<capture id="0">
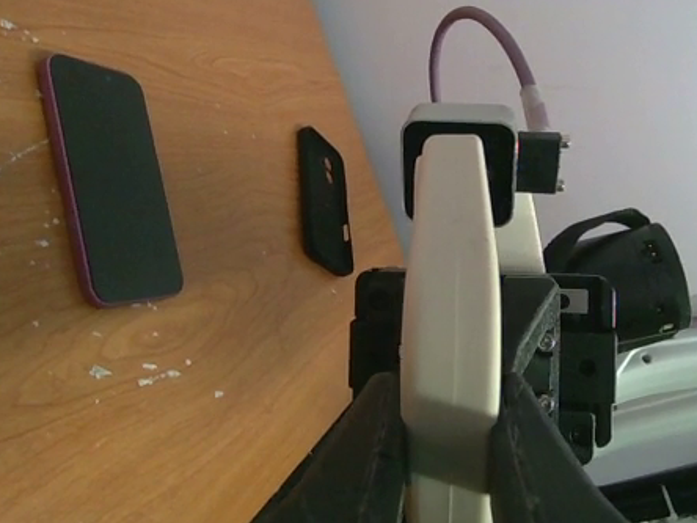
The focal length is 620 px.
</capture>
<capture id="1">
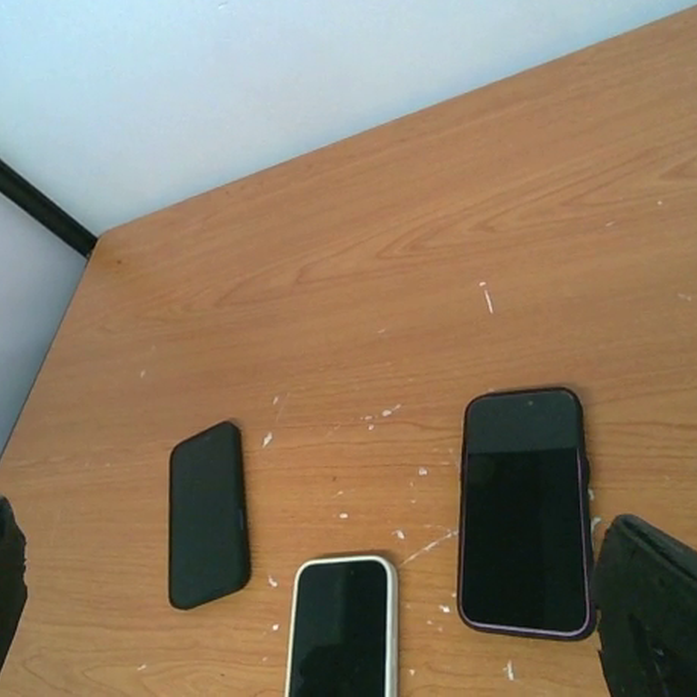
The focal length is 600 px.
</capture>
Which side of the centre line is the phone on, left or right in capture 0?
left

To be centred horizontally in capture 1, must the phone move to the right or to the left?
left

